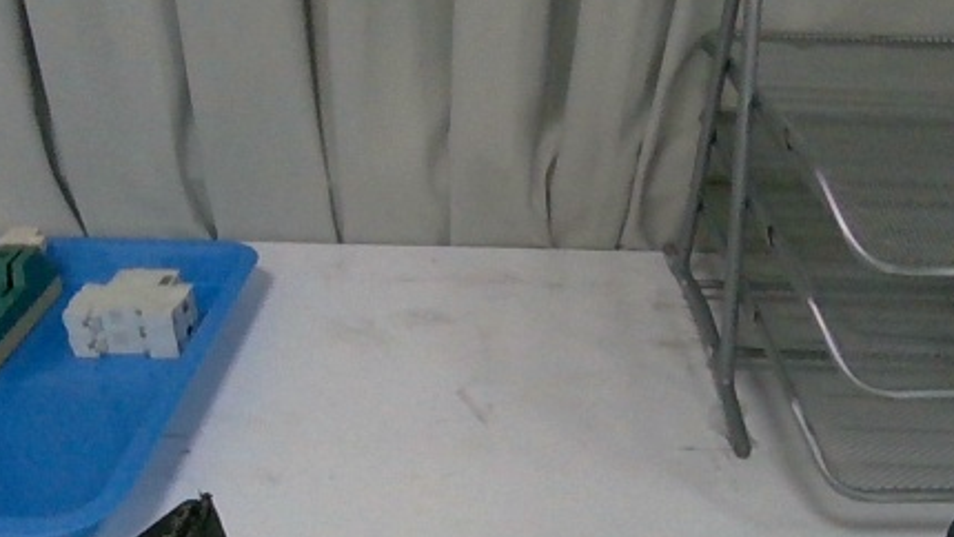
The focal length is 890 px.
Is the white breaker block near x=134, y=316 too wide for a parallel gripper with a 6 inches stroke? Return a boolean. False
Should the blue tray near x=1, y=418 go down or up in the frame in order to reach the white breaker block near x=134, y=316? Up
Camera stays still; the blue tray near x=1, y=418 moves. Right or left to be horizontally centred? Right
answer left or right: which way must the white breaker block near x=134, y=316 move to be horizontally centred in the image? Right
